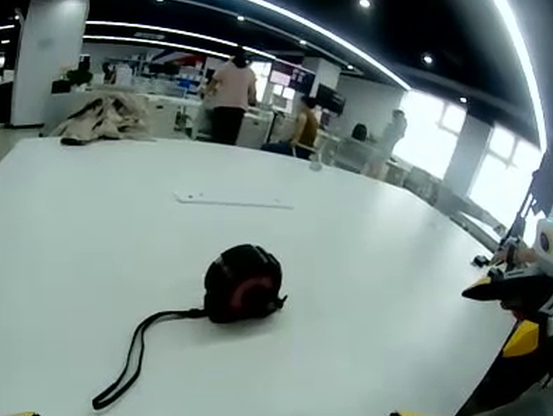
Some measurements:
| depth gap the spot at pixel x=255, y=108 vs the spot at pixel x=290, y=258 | 330.9cm |
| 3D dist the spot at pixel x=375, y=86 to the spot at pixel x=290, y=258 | 738.0cm |
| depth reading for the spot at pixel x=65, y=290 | 26.9cm |
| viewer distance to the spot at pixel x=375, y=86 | 668.5cm |
